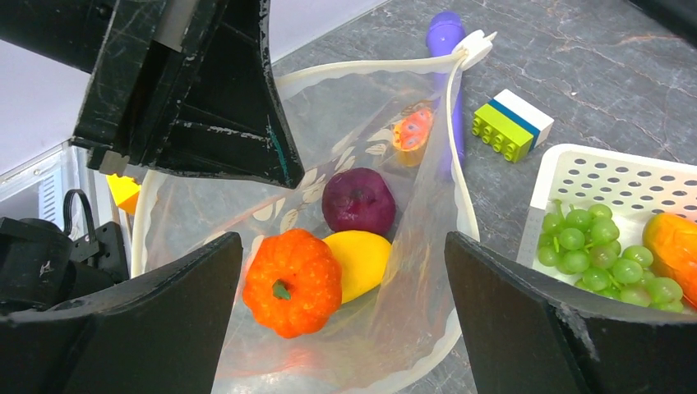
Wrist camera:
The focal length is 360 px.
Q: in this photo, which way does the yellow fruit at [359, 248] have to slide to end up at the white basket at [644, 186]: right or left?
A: right
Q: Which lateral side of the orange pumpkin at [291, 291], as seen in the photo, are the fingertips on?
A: right
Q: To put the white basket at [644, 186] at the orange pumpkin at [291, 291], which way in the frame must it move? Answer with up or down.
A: down
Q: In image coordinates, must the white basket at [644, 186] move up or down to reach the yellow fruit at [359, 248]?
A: down
